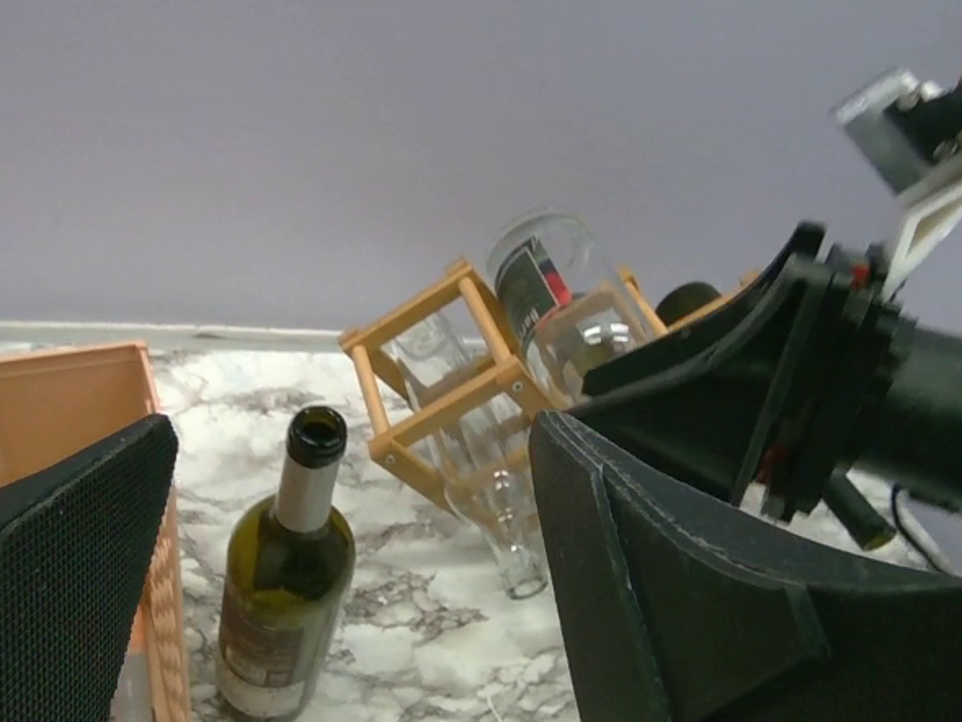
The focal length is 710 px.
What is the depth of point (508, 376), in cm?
48.1
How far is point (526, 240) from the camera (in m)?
0.554
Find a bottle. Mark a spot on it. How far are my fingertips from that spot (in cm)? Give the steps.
Where the fingertips would meet: at (350, 428), depth ≈ 14.9 cm
Bottle: at (289, 557), depth ≈ 37.5 cm
Forward = object depth - fingertip depth = 37.5 - 14.9 = 22.6 cm
Right of the fingertips ≈ -4.3 cm
Down from the fingertips ≈ 9.8 cm
Distance = √(forward² + right² + down²) = √(22.6² + (-4.3)² + 9.8²) = 25.0 cm
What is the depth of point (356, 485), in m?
0.676
